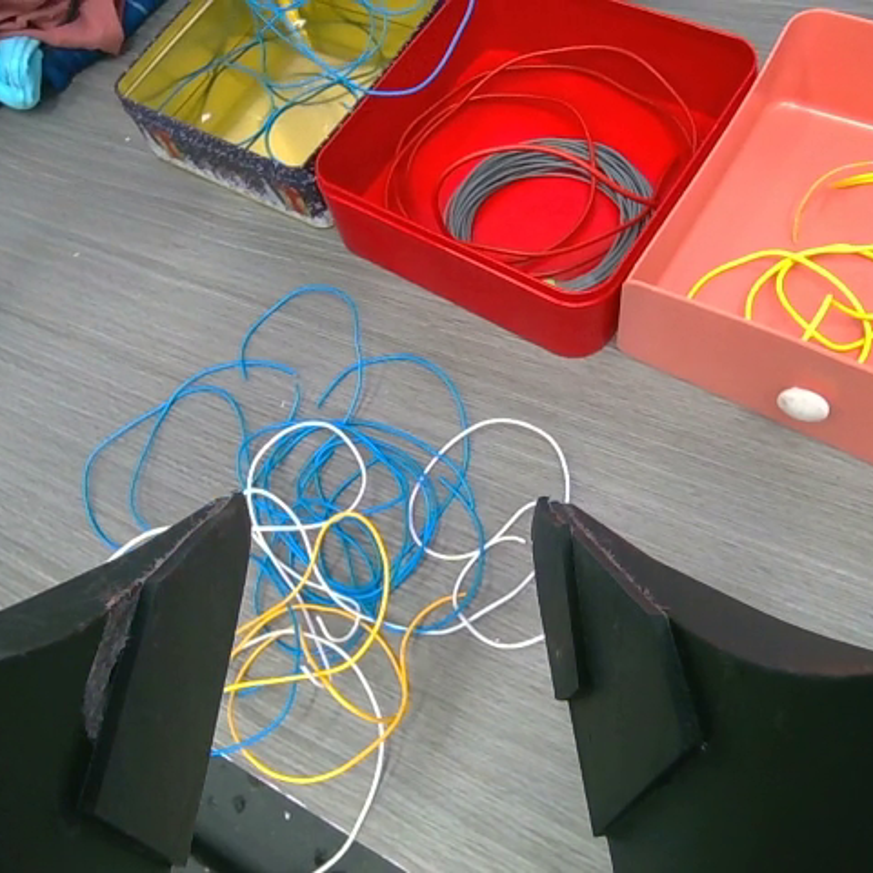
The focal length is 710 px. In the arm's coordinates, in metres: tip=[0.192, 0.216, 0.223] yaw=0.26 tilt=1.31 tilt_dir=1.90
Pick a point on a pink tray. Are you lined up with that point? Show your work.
Pink tray: at (852, 90)
Spot straight below the gripper: (496, 655)
Gap right in the picture ≈ 0.212 m
Gap up in the picture ≈ 0.291 m
Picture right, in the arm's axes = (cos(yaw), sin(yaw)) = (cos(0.26), sin(0.26)) = (0.966, 0.257)
Picture up, in the arm's axes = (-sin(yaw), cos(yaw)) = (-0.257, 0.966)
Move = gap right · picture right + gap up · picture up = 0.212 · (0.966, 0.257) + 0.291 · (-0.257, 0.966) = (0.130, 0.336) m
New position = tip + move = (0.192, 0.216) + (0.130, 0.336) = (0.322, 0.552) m
Distance to move = √(0.130² + 0.336²) = 0.360 m
Lined up (within 0.02 m)? 0.360 ≥ 0.02, so no
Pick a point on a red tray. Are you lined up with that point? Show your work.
Red tray: at (712, 64)
Spot straight below the gripper: (496, 655)
Gap right in the picture ≈ 0.138 m
Gap up in the picture ≈ 0.305 m
Picture right, in the arm's axes = (cos(yaw), sin(yaw)) = (cos(0.26), sin(0.26)) = (0.966, 0.257)
Picture up, in the arm's axes = (-sin(yaw), cos(yaw)) = (-0.257, 0.966)
Move = gap right · picture right + gap up · picture up = 0.138 · (0.966, 0.257) + 0.305 · (-0.257, 0.966) = (0.055, 0.330) m
New position = tip + move = (0.192, 0.216) + (0.055, 0.330) = (0.247, 0.546) m
Distance to move = √(0.055² + 0.330²) = 0.335 m
Lined up (within 0.02 m)? 0.335 ≥ 0.02, so no
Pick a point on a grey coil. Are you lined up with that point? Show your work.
Grey coil: at (504, 168)
Spot straight below the gripper: (496, 655)
Gap right in the picture ≈ 0.020 m
Gap up in the picture ≈ 0.280 m
Picture right, in the arm's axes = (cos(yaw), sin(yaw)) = (cos(0.26), sin(0.26)) = (0.966, 0.257)
Picture up, in the arm's axes = (-sin(yaw), cos(yaw)) = (-0.257, 0.966)
Move = gap right · picture right + gap up · picture up = 0.020 · (0.966, 0.257) + 0.280 · (-0.257, 0.966) = (-0.053, 0.276) m
New position = tip + move = (0.192, 0.216) + (-0.053, 0.276) = (0.139, 0.492) m
Distance to move = √((-0.053)² + 0.276²) = 0.281 m
Lined up (within 0.02 m)? 0.281 ≥ 0.02, so no
